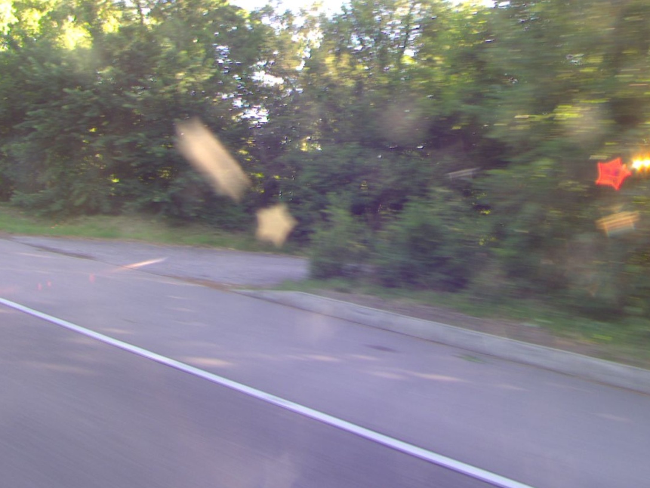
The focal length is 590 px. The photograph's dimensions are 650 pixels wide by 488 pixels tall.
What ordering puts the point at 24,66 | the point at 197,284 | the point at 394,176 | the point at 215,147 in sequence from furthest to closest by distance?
1. the point at 24,66
2. the point at 215,147
3. the point at 394,176
4. the point at 197,284

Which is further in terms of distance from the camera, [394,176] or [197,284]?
[394,176]

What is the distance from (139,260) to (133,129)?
8802 millimetres

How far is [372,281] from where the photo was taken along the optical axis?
1227 centimetres

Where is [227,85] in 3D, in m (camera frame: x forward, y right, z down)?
(22.87, -3.78, -5.94)

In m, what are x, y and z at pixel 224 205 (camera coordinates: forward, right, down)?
(21.43, -3.63, -1.36)

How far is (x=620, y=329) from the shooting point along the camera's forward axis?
9632 millimetres

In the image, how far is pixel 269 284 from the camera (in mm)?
13304

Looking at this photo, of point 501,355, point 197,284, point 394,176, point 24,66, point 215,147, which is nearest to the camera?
point 501,355

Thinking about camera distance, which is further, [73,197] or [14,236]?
[73,197]

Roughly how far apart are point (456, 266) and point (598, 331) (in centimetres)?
318

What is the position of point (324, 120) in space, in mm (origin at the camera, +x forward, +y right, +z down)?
(23864, -22, -4840)

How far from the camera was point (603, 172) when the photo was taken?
40.8 feet

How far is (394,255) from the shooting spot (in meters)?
11.6

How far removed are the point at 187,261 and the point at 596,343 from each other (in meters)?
10.6

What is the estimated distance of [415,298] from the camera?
37.5 ft

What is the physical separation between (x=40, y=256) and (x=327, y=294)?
7338mm

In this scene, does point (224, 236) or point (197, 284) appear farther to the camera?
point (224, 236)

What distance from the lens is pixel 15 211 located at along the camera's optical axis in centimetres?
2522

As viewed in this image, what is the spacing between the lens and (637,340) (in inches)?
350

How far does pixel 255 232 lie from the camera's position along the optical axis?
2091 centimetres

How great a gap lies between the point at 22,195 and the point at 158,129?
612cm

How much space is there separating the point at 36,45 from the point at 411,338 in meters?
23.8
